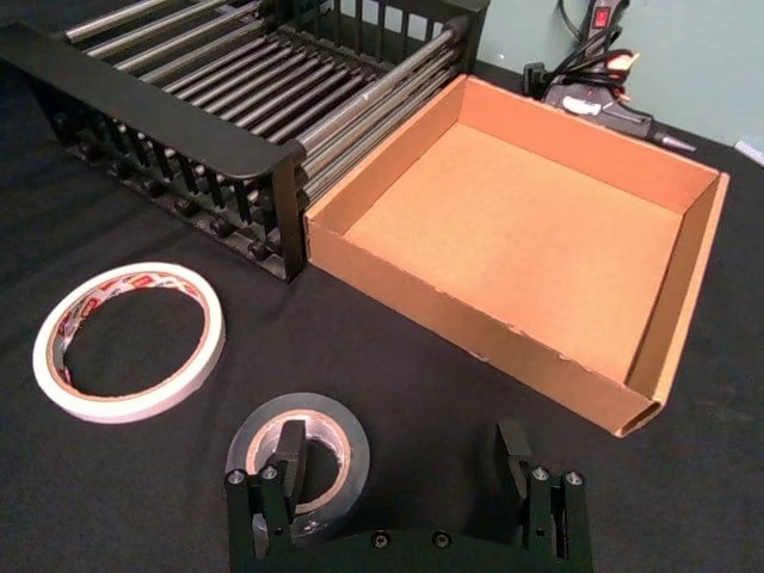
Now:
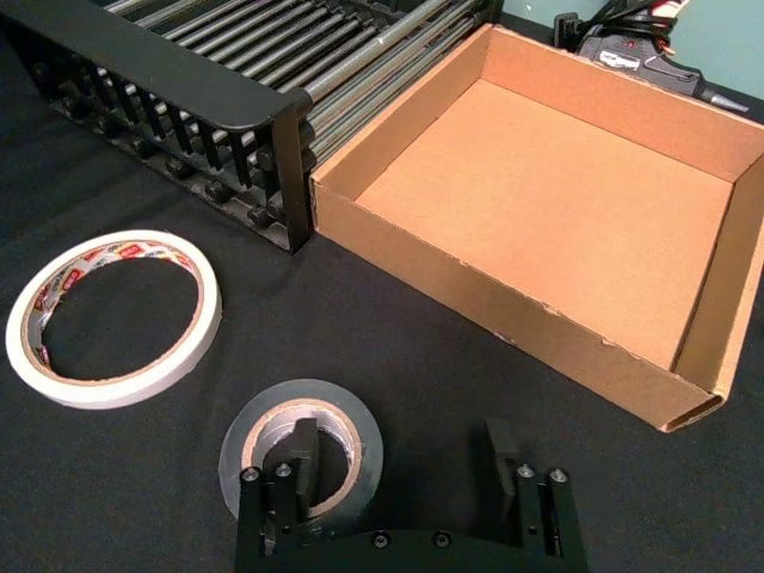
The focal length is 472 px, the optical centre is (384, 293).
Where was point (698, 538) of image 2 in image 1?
[647, 528]
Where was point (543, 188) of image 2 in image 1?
[514, 220]
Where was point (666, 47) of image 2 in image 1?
[622, 94]
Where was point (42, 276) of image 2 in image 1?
[64, 305]
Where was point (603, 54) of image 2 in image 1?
[566, 100]
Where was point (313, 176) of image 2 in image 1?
[307, 214]
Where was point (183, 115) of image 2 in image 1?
[190, 160]
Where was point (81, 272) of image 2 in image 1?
[98, 301]
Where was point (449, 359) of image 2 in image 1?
[429, 375]
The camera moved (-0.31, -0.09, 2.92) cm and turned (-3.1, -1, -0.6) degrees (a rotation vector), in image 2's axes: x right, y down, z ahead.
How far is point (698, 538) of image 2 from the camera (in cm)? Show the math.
Same point in image 1: (647, 528)
Lens distortion: small
With the camera's turn undone = (647, 528) rotated by (3.1, 1, 0.6) degrees = (649, 502)
Disparity in x = 649 − 698 = -49 px
Pixels from centre = 649 − 384 = 265 px
Depth = (focal length × move right − pixels from centre × move ahead) ÷ disparity = (472 × (-0.31) − 265 × 2.92) ÷ (-49) = (-146.32 − 773.8) ÷ (-49) = -920.12 ÷ (-49) = 18.8 cm
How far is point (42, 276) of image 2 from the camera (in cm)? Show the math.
Same point in image 1: (64, 305)
Lens distortion: small
With the camera's turn undone = (64, 305) rotated by (3.1, 1, 0.6) degrees = (76, 276)
Disparity in x = 76 − 42 = 34 px
Pixels from centre = 76 − 384 = -308 px
Depth = (focal length × move right − pixels from centre × move ahead) ÷ disparity = (472 × (-0.31) − (-308) × 2.92) ÷ 34 = (-146.32 − (-899.36)) ÷ 34 = 753.04 ÷ 34 = 22.1 cm
